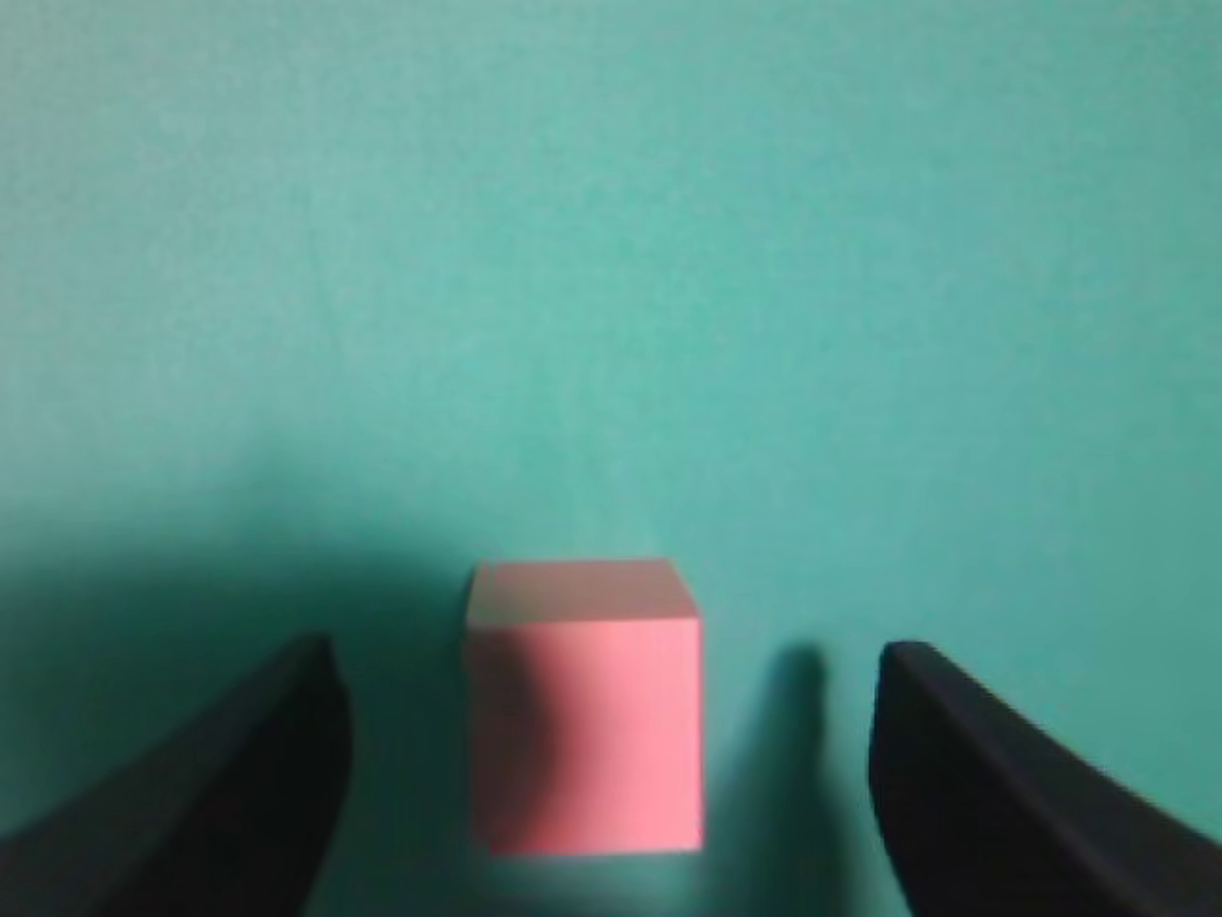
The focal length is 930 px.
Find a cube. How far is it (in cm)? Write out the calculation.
Location: (583, 703)
Edge pixels: (581, 562), (588, 855)
Span in pixels = sqrt((588 - 581)^2 + (855 - 562)^2) = 293 px
Real span: about 4.0 cm
Depth = focal length * real span / span in pixels = 930 * 4.0 / 293 = 12.7 cm
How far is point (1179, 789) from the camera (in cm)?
16.6
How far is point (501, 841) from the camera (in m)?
0.120
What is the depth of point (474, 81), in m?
0.141
